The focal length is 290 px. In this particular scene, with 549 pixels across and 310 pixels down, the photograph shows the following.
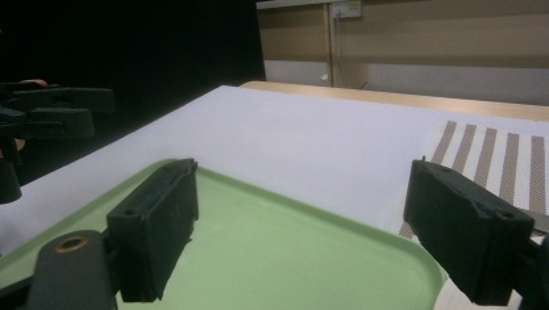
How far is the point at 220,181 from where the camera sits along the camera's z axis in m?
0.37

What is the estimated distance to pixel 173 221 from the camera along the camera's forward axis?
0.248 ft

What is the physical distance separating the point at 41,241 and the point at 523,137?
56.6 centimetres

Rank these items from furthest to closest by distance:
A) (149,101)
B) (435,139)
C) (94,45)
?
(149,101) → (94,45) → (435,139)

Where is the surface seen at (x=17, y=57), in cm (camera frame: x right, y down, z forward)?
(-59.6, -22.8, 66.1)

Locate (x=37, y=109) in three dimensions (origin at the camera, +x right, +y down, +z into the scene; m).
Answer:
(-0.191, -0.037, 0.229)

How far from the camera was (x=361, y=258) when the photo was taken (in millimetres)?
243

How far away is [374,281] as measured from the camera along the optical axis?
0.22 m

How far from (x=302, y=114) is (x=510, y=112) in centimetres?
31.3

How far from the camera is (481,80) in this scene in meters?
1.57

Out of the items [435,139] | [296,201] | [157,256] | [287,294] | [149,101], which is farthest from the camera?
[149,101]

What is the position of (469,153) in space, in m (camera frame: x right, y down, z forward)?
(0.233, -0.002, 0.339)

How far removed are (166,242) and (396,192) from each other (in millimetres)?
286

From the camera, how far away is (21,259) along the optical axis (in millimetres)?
292

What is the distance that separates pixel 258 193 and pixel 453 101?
382 mm

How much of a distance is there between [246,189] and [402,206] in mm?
170

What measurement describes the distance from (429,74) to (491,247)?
1901 mm

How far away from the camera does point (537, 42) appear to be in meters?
1.32

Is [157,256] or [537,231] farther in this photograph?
[537,231]

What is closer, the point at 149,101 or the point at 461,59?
the point at 149,101

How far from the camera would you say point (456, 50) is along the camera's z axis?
151.5 cm

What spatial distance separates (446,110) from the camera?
0.46 meters

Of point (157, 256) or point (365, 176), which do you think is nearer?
point (157, 256)
